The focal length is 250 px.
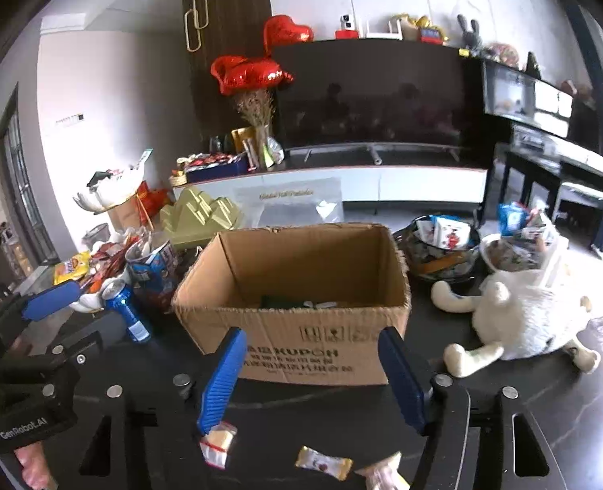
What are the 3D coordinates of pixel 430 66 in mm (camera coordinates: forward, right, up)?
(1064, 755, 1107)

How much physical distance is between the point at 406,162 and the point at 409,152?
0.787ft

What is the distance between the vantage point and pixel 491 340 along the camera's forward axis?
0.814 ft

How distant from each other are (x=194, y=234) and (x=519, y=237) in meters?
0.65

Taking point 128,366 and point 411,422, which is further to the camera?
point 128,366

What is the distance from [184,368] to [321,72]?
1557 mm

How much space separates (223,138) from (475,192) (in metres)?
1.67

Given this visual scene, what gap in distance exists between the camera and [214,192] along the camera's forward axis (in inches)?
56.25

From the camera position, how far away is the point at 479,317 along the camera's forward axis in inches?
11.27

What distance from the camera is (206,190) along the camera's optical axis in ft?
4.69

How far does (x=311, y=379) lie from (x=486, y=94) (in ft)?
5.51

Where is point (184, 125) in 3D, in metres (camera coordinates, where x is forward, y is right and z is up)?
(2.751, -1.547, 1.607)

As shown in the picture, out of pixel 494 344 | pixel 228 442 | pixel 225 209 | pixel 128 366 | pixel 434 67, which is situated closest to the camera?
pixel 228 442

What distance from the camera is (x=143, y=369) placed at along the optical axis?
1.037ft

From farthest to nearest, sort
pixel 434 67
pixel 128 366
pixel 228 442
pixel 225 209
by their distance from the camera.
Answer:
pixel 434 67
pixel 225 209
pixel 128 366
pixel 228 442

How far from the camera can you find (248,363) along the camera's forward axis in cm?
26.5

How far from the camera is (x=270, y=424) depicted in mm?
240

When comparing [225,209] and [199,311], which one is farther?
[225,209]

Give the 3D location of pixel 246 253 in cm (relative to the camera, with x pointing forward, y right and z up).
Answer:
(35.5, -8.0, -1.2)

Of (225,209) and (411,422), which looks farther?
(225,209)

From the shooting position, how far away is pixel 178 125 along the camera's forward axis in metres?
2.69

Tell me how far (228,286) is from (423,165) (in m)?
1.23

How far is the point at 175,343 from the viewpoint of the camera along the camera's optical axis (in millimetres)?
364
